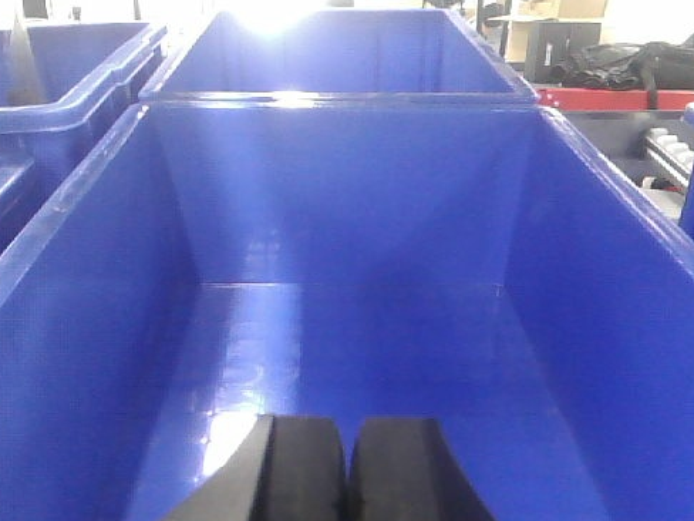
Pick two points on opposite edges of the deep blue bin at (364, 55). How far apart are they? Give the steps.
Actual span ≈ 32.9 cm
Edge pixels: (174, 53), (500, 57)
Span in the image = √((500 − 174)² + (57 − 53)²) = 326 px
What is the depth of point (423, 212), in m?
0.60
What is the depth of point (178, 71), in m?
0.67
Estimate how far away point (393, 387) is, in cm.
51.0
